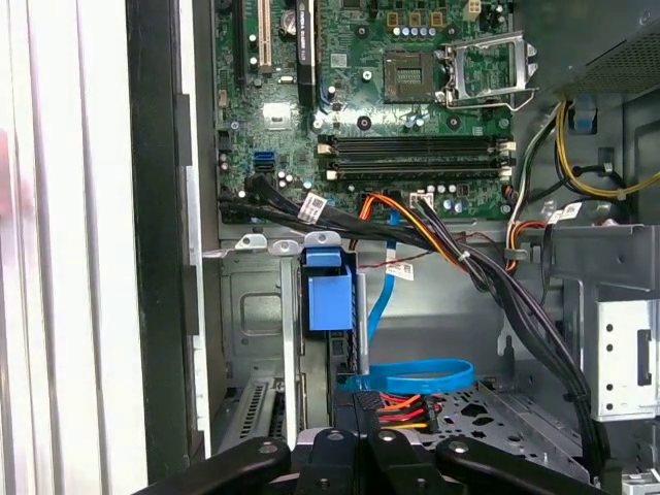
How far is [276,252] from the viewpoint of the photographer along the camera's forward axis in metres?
0.20

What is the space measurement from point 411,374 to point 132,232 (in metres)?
0.17

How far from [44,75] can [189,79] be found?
6.2 centimetres

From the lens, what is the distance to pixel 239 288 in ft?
1.16

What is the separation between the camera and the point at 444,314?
367 mm

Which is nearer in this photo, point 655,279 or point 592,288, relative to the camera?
point 655,279

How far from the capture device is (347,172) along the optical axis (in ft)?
1.07

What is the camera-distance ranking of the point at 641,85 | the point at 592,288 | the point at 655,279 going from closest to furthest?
the point at 655,279, the point at 592,288, the point at 641,85

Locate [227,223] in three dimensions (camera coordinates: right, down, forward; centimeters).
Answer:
(-8.2, -2.4, 33.6)

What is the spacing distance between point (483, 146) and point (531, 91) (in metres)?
0.06

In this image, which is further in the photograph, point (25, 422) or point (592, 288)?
point (592, 288)

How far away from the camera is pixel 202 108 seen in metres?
0.29

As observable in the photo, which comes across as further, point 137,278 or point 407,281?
point 407,281

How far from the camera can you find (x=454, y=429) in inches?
11.44

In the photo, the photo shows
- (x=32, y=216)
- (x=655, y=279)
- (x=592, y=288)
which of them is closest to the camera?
(x=32, y=216)

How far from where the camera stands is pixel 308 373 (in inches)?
8.11

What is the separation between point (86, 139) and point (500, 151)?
11.64 inches

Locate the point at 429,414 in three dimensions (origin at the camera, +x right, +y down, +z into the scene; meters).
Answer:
(0.054, 0.085, 0.214)

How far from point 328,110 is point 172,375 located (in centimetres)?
24.3

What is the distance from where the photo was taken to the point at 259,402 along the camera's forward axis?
303 millimetres

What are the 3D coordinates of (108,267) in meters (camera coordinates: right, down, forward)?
(-0.098, 0.007, 0.181)

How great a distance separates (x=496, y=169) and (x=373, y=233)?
13.0cm

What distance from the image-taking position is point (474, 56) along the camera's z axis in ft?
1.12
